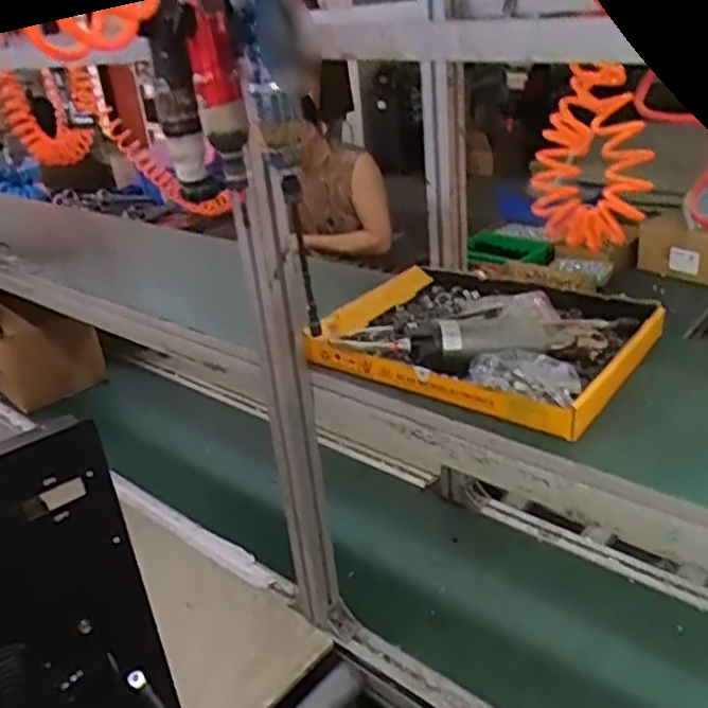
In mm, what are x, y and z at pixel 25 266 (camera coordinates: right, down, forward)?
(-650, -173, 1400)

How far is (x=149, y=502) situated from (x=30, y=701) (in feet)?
1.925

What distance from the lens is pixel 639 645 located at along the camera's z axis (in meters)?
0.908

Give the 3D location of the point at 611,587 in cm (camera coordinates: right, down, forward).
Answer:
(36.2, 32.9, 99.5)

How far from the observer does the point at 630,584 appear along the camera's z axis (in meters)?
1.015

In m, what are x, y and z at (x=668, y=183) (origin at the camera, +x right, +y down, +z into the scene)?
(0.891, -0.483, 2.003)

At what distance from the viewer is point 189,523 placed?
123.2cm

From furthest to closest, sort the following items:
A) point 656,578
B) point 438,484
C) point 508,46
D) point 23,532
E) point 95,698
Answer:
1. point 438,484
2. point 656,578
3. point 508,46
4. point 95,698
5. point 23,532

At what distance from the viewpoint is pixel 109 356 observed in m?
1.845

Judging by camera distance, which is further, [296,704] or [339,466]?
[339,466]

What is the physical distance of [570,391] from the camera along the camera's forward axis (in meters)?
0.715

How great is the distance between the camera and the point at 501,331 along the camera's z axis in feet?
2.591

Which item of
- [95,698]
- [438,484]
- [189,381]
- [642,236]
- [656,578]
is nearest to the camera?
[95,698]

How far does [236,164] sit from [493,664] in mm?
716

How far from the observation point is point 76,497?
65.1 centimetres

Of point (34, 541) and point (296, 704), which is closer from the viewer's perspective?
point (34, 541)

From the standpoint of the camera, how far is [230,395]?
1.654 metres

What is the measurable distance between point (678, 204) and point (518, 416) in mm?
1588

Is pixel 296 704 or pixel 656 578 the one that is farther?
pixel 656 578

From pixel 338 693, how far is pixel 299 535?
0.209 m

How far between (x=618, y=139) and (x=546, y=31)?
0.166 metres

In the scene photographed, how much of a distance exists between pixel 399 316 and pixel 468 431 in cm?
23.8

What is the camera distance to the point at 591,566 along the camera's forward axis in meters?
1.047
